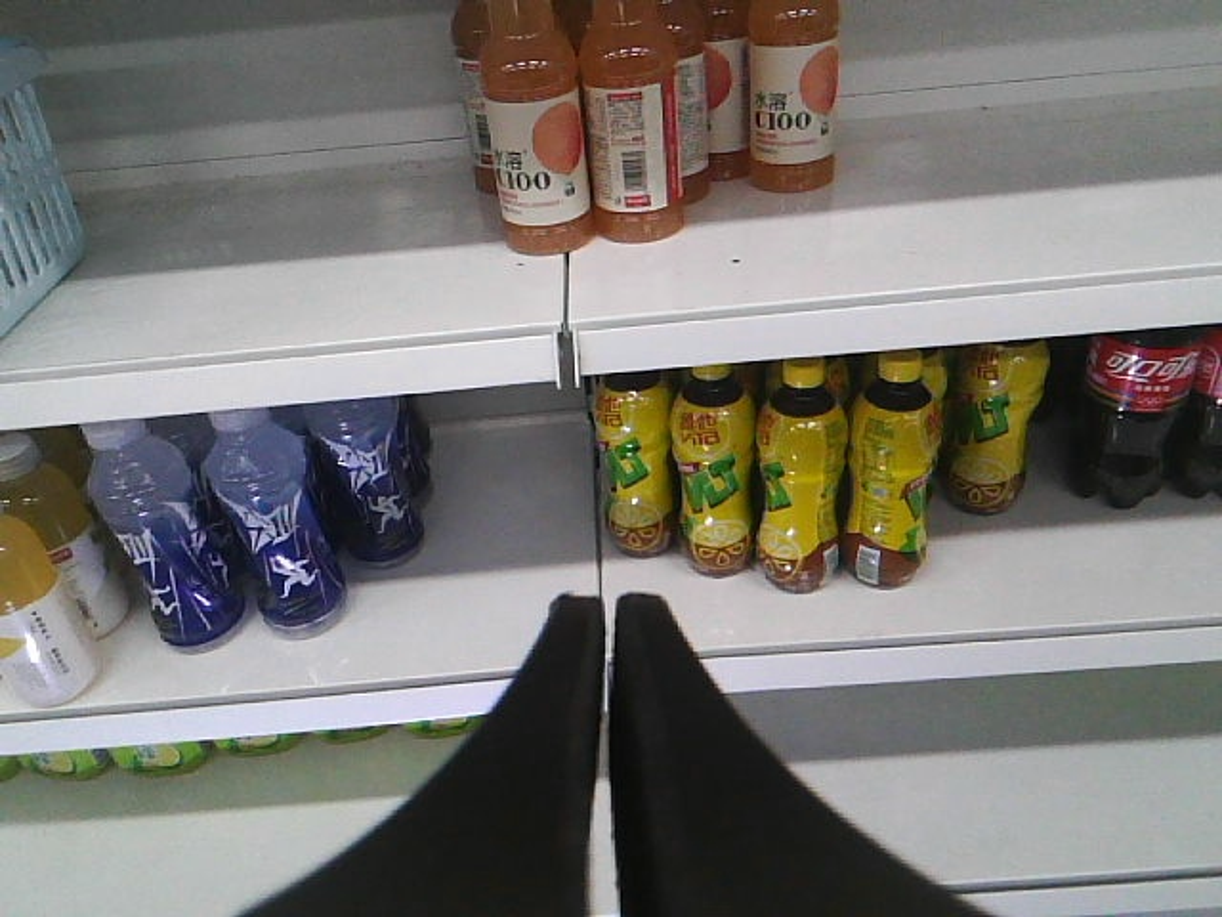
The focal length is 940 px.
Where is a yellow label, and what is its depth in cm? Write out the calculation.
Location: (892, 453)
Opposite edges: (852, 471), (928, 478)
Size in pixels = sqrt((928 - 852)^2 + (478 - 471)^2) = 76 px
Actual size ≈ 5.5 cm
Distance from the camera = focal length * actual size / size in pixels = 940 * 5.5 / 76 = 68.0 cm
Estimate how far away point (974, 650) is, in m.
0.718
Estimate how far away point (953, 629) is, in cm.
72.9
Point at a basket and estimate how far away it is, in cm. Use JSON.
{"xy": [41, 224], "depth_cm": 65.5}
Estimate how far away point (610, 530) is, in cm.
83.8
